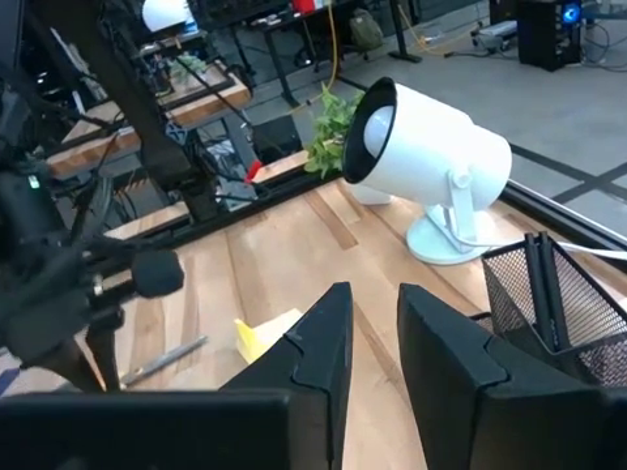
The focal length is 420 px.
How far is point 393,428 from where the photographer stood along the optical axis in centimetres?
33.2

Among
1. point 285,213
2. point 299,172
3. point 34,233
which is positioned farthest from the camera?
point 299,172

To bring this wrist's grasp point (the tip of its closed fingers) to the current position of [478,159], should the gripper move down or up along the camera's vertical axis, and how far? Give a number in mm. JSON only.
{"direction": "up", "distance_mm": 92}

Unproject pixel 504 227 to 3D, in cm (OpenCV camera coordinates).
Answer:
(22.4, -0.8, 48.3)

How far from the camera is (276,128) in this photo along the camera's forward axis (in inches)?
87.85

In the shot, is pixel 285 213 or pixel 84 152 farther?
pixel 84 152

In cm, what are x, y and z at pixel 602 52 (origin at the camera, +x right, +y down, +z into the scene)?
(215.0, -135.5, 297.7)

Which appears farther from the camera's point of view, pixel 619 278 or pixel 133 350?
pixel 133 350

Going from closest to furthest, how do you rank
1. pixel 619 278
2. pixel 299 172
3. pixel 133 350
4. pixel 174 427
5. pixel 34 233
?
pixel 174 427
pixel 34 233
pixel 619 278
pixel 133 350
pixel 299 172

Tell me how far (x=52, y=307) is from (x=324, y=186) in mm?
482

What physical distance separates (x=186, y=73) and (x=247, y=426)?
83.43 inches

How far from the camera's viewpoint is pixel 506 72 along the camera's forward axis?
10.978 ft

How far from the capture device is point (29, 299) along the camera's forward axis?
0.303m

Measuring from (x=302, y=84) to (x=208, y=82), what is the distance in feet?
10.119

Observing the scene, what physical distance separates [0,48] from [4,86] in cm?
4.6

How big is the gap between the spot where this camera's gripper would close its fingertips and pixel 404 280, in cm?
37.2

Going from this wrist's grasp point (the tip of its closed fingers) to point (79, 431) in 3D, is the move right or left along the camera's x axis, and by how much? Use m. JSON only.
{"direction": "left", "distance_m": 0.037}

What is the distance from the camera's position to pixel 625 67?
2.720m

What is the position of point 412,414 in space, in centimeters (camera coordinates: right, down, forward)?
(7.9, 14.4, 33.6)

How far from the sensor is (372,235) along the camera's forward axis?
558 mm

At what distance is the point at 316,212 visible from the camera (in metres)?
0.661

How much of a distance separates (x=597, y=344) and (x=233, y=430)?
0.835 ft

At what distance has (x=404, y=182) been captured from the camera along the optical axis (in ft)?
1.333

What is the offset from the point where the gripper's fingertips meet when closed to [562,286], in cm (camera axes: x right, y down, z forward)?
(16.0, 1.9, 18.3)

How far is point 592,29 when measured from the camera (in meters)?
3.071

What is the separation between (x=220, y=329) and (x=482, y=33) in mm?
4168

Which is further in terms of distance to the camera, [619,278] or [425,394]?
[619,278]
